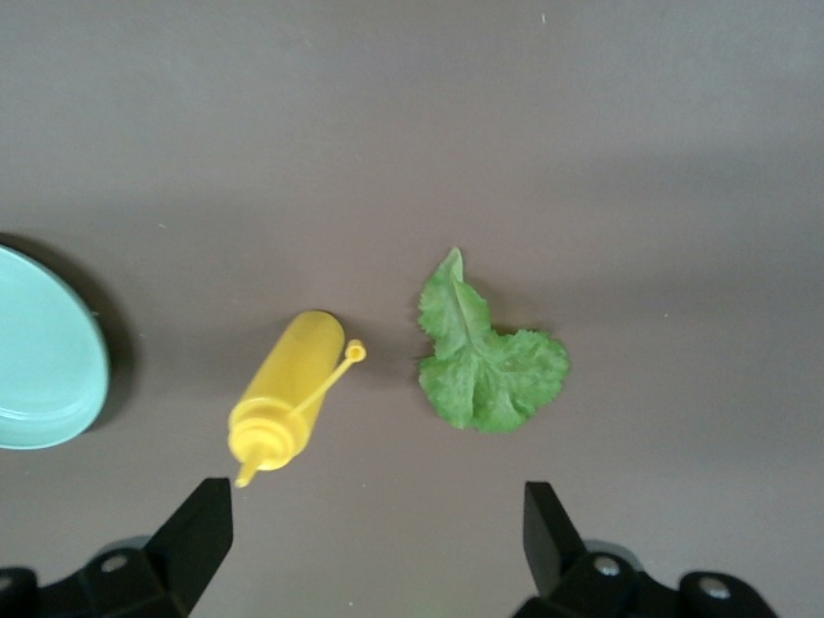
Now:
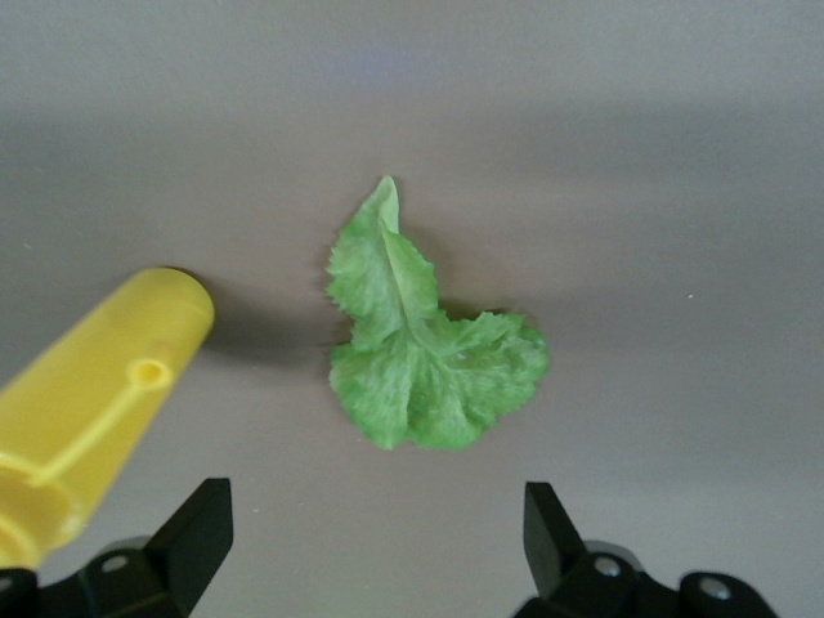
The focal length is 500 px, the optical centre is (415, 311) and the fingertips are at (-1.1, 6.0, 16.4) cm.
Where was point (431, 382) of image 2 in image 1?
[487, 382]
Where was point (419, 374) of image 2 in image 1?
[479, 376]
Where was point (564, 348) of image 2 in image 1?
[580, 355]
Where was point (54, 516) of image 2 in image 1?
[299, 434]
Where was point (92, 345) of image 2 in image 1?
[293, 352]
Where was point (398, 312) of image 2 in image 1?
[464, 333]
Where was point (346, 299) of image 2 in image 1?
[431, 326]
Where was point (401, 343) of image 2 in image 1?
[466, 354]
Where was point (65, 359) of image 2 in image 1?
[282, 360]
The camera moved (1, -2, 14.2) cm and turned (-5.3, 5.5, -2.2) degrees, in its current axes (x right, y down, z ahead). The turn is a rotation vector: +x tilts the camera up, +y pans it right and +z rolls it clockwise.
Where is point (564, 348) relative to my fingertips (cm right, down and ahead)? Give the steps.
Match in image 1: (580, 355)
Lens distortion: small
Without the rotation = (580, 355) rotated by (5.3, -5.5, 2.2) degrees = (527, 313)
Parallax in x = 527 - 564 = -37 px
Pixels from centre = 527 - 415 = 112 px
Depth = (focal length × move right - pixels from centre × move ahead) / parallax = (500 × 1 - 112 × 14.2) / (-37) = (500 - 1590.4) / (-37) = -1090.4 / (-37) = 29.5 cm
Right of the camera = (x - centre x) × depth / focal length = (564 - 415) × 29.5 / 500 = 8.8 cm
Down from the camera = (y - centre y) × depth / focal length = (348 - 311) × 29.5 / 500 = 2.2 cm
From the fingertips = (right, down, depth) - fingertips = (8.8, 2.2, 29.5) - (-1.1, 6.0, 16.4) = (9.9, -3.8, 13.1) cm
Between the fingers? no
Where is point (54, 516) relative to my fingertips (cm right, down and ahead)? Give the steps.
Match in image 1: (299, 434)
Lens distortion: small
Without the rotation = (299, 434) rotated by (5.3, -5.5, 2.2) degrees = (246, 383)
Parallax in x = 246 - 54 = 192 px
Pixels from centre = 246 - 415 = -169 px
Depth = (focal length × move right - pixels from centre × move ahead) / parallax = (500 × 1 - (-169) × 14.2) / 192 = (500 - (-2399.8)) / 192 = 2899.8 / 192 = 15.1 cm
Right of the camera = (x - centre x) × depth / focal length = (54 - 415) × 15.1 / 500 = -10.9 cm
Down from the camera = (y - centre y) × depth / focal length = (516 - 311) × 15.1 / 500 = 6.2 cm
From the fingertips = (right, down, depth) - fingertips = (-10.9, 6.2, 15.1) - (-1.1, 6.0, 16.4) = (-9.8, 0.2, -1.3) cm
Between the fingers? no
